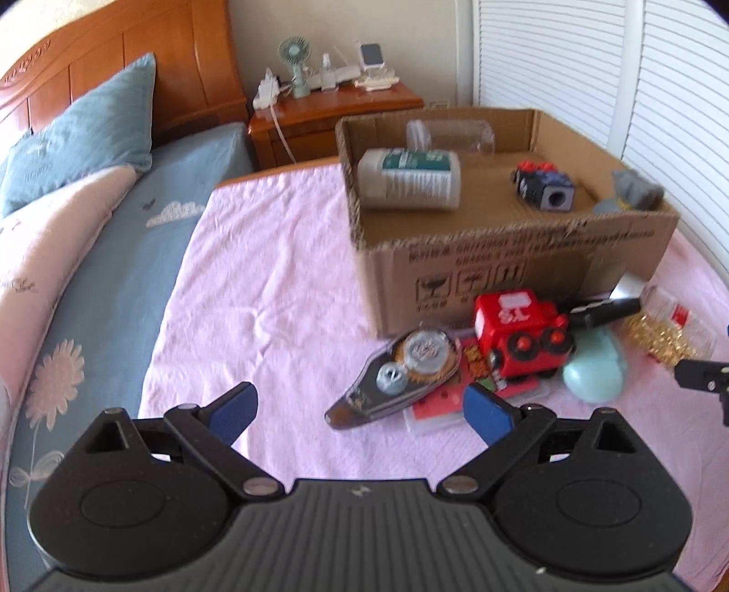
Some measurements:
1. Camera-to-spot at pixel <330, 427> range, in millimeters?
188
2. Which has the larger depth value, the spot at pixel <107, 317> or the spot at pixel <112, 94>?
spot at pixel <112, 94>
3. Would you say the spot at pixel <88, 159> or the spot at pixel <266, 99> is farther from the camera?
spot at pixel <266, 99>
